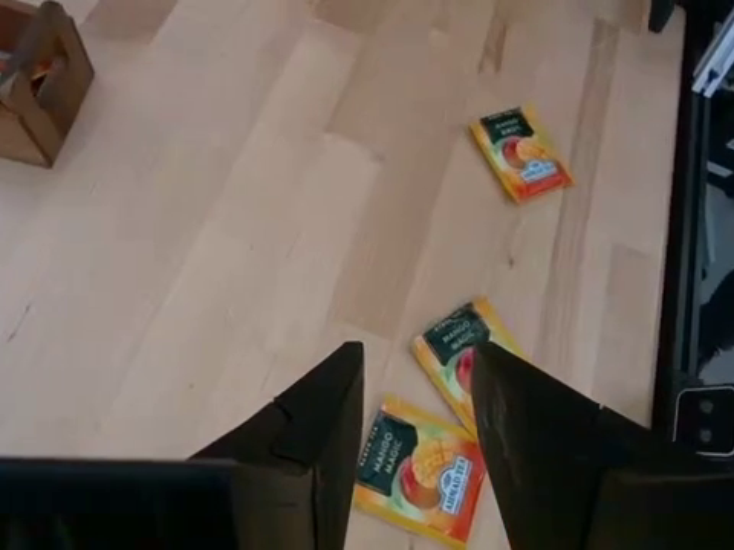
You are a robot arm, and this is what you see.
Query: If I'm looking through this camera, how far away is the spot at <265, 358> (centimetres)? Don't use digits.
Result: twenty-nine centimetres
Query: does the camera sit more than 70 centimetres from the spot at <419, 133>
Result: no
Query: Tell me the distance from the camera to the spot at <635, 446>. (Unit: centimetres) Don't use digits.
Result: six centimetres
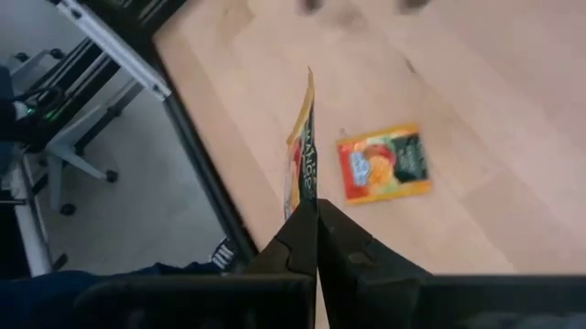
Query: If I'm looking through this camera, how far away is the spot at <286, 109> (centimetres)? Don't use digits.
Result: thirty-three centimetres
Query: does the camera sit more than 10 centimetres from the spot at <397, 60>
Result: yes
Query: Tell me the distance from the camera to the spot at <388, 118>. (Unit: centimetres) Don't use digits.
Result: twenty-nine centimetres
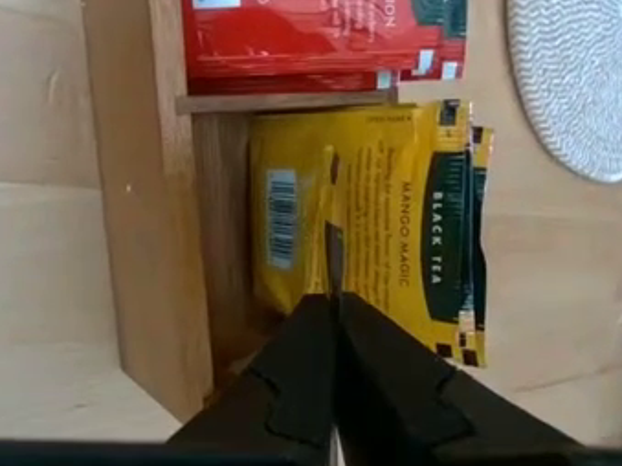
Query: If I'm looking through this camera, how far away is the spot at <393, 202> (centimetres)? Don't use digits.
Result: sixteen centimetres
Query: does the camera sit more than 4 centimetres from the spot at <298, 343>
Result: yes
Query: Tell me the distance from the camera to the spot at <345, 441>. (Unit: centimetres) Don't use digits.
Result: nine centimetres
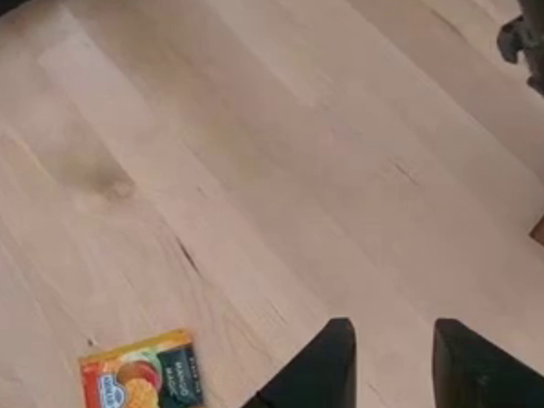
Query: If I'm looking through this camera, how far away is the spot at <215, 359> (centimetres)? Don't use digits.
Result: forty centimetres
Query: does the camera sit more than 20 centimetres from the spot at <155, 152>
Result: yes
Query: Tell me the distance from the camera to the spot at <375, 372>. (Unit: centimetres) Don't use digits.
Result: thirty-eight centimetres
